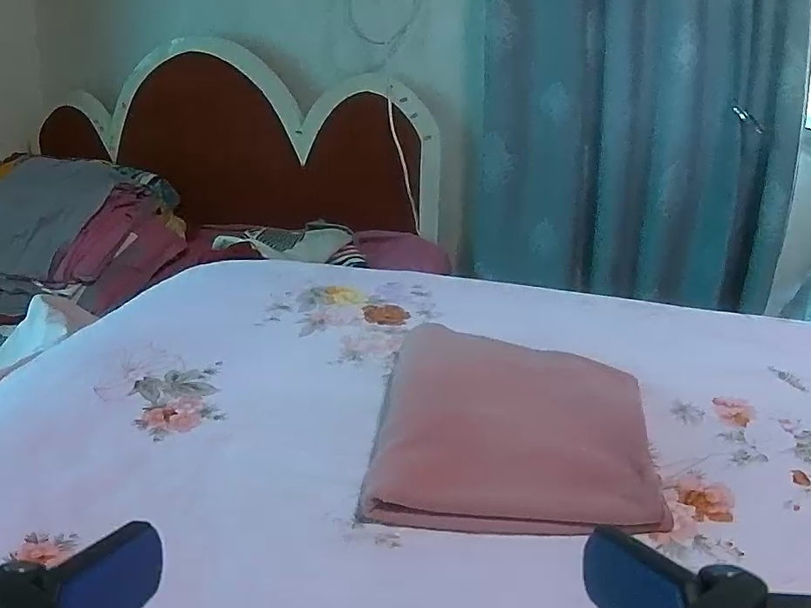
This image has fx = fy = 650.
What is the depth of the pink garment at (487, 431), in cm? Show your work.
Physical size ~ 26.8 cm
Edges: (379, 421), (649, 447)
Size in pixels = sqrt((649 - 379)**2 + (447 - 421)**2) = 271 px
Distance from the camera = focal length * physical size / size in pixels = 650 * 26.8 / 271 = 64.3 cm
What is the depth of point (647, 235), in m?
1.58
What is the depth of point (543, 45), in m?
1.41
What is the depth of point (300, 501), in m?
0.55
